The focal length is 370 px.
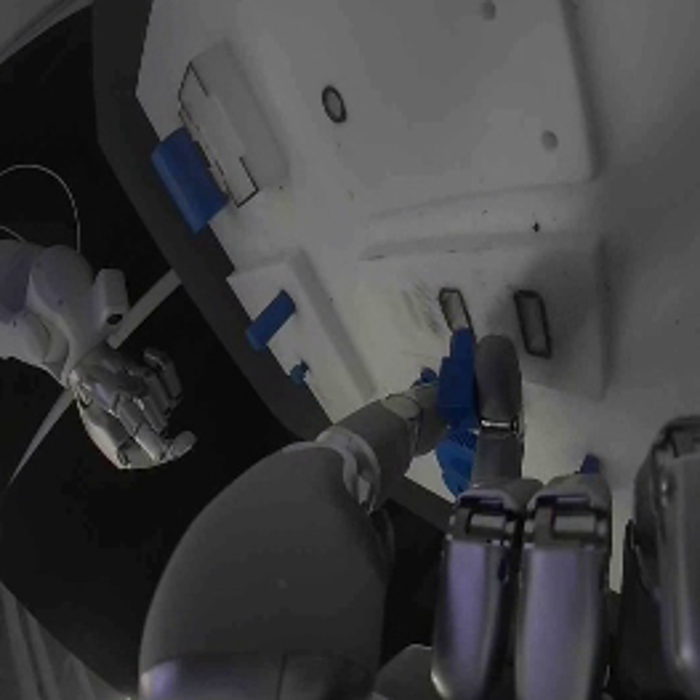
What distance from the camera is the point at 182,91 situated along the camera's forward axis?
0.184 m

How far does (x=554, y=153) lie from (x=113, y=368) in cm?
45.4

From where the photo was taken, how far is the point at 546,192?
9.8cm

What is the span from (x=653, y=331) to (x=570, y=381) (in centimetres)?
3.5

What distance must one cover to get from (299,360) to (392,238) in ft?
0.579

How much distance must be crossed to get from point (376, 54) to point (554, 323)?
0.092 m

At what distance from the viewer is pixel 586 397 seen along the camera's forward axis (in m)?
0.113

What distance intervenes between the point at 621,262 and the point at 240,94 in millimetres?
184

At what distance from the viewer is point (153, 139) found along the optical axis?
1.155ft

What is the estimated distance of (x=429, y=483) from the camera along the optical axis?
30.5cm

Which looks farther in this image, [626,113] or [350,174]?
[350,174]

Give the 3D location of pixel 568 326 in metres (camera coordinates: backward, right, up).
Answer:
(-0.106, 0.071, 0.009)

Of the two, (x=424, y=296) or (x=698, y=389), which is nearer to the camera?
(x=698, y=389)

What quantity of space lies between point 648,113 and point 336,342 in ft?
0.694

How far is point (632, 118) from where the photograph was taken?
0.067 metres

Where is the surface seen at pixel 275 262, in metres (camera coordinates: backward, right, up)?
(-0.253, -0.052, 0.049)

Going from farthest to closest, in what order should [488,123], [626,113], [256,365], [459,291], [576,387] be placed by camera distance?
[256,365]
[459,291]
[576,387]
[488,123]
[626,113]

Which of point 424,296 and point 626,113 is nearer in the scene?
point 626,113

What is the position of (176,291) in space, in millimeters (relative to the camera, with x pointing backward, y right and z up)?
(-1263, -624, 185)

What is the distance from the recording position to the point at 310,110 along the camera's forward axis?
14.6cm

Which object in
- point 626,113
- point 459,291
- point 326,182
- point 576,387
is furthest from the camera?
point 326,182

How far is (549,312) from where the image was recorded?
0.109 m

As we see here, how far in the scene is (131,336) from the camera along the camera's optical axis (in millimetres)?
1159
